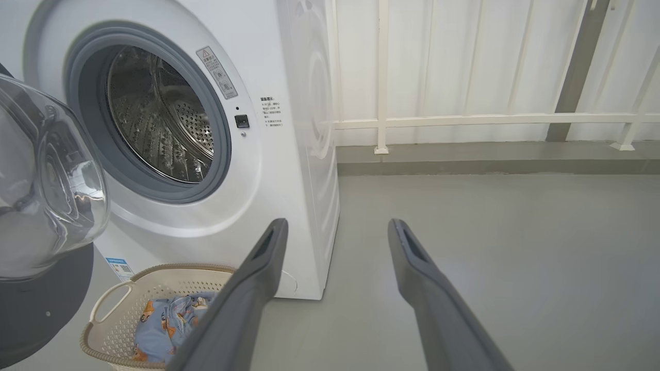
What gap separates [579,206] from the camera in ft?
2.841

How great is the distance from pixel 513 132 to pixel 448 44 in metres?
0.533

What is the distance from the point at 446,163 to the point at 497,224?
1.272 feet

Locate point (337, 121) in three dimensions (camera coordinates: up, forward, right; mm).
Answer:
(301, 1221, 43)

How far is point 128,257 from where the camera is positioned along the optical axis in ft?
2.057

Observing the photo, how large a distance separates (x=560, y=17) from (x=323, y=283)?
4.188 ft

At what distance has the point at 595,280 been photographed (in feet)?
1.973

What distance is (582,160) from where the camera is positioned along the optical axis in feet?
3.394

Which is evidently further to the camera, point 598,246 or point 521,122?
point 521,122

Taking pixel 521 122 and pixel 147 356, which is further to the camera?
pixel 521 122

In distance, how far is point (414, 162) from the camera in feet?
3.805

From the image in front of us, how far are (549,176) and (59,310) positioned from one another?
5.016 feet

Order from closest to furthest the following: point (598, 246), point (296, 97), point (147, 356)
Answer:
point (296, 97)
point (147, 356)
point (598, 246)

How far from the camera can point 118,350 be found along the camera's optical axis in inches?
19.77

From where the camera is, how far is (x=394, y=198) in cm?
101.9

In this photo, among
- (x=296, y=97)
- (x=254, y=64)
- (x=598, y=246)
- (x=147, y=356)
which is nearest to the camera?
(x=254, y=64)

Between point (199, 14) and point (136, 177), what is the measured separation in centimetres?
37.3

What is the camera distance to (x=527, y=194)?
38.02 inches

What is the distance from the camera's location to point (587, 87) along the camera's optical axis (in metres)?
1.003

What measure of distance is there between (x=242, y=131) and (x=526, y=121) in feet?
3.997

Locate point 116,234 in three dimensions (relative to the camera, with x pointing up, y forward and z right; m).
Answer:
(-0.114, 0.589, -0.495)

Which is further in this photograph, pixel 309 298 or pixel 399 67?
pixel 399 67

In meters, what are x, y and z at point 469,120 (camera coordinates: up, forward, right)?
(0.290, 1.145, 0.634)
